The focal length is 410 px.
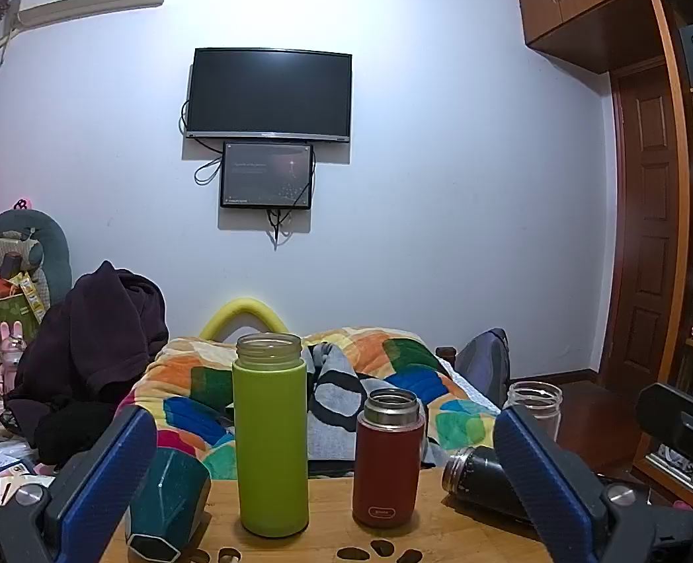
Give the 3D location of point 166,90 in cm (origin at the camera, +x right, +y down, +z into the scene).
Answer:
(-83.7, -91.2, 163.8)

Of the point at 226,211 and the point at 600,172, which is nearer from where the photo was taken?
the point at 226,211

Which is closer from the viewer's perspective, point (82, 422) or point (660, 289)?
point (82, 422)

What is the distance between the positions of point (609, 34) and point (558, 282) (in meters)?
1.507

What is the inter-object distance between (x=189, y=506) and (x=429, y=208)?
1.866 metres

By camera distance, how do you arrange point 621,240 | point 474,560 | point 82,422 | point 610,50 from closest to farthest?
point 474,560, point 82,422, point 610,50, point 621,240

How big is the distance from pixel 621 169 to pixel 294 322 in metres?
2.213

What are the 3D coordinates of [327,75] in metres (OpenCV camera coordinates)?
(-0.079, -0.967, 1.734)

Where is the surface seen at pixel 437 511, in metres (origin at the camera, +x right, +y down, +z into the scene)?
(0.094, 0.230, 0.356)

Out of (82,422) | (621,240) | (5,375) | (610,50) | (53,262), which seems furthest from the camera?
(621,240)

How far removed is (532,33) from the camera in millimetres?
1892

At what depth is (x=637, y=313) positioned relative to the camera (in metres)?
1.996

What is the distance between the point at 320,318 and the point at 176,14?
171.8 cm

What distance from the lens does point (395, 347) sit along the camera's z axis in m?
1.080

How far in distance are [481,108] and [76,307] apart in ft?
6.760

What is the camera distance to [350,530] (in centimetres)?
32.7

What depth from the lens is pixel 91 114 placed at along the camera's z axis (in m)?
1.568

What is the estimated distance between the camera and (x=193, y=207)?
5.731ft

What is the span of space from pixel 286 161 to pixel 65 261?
1129 millimetres

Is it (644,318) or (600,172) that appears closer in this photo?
(644,318)

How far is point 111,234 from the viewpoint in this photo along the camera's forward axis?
1674 millimetres

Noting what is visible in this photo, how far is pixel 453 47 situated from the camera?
1.898 m

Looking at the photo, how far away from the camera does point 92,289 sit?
2.964 ft
